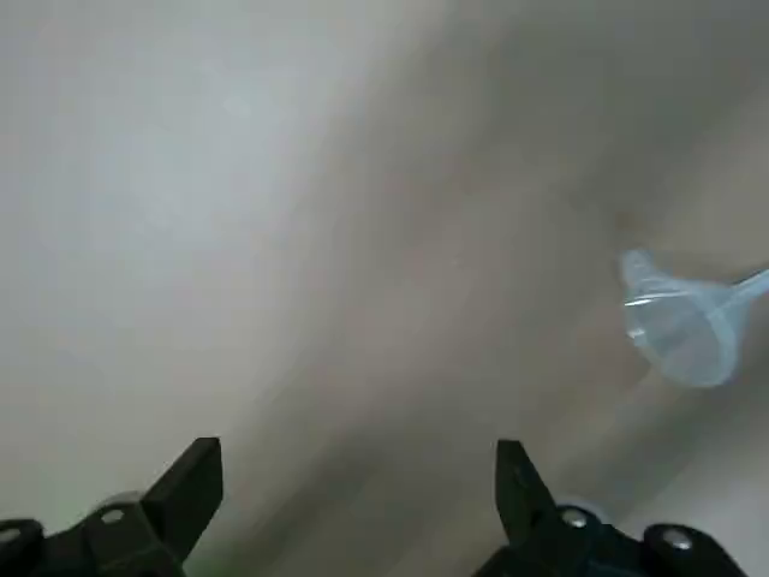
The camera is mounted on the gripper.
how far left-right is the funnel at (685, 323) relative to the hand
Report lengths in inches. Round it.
Right 10in.

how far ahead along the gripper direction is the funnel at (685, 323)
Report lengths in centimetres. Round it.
23cm.

